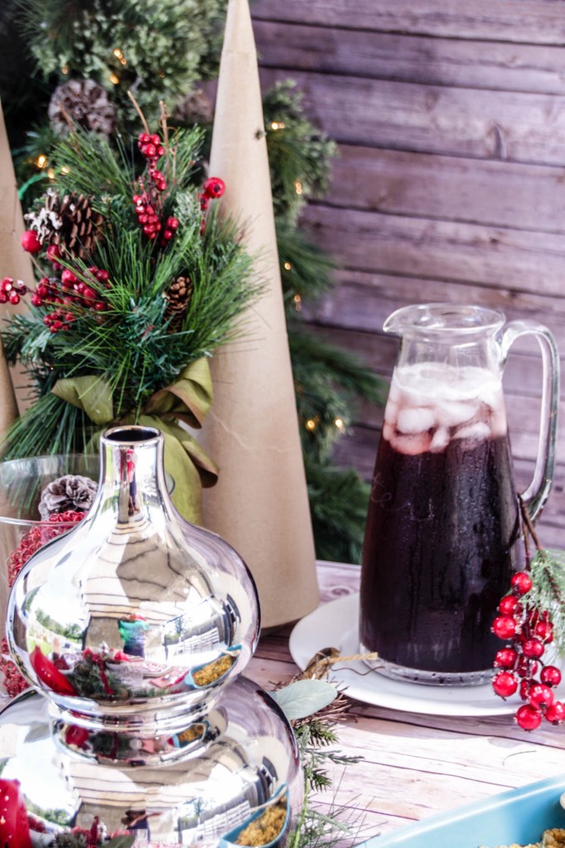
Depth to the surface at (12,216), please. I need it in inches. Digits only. 44.1
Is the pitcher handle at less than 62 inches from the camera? yes
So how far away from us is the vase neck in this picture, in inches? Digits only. 31.3
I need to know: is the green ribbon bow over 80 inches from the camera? no
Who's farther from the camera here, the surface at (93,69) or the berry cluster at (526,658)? surface at (93,69)
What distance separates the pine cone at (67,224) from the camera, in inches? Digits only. 41.3
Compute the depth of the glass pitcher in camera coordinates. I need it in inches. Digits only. 41.2
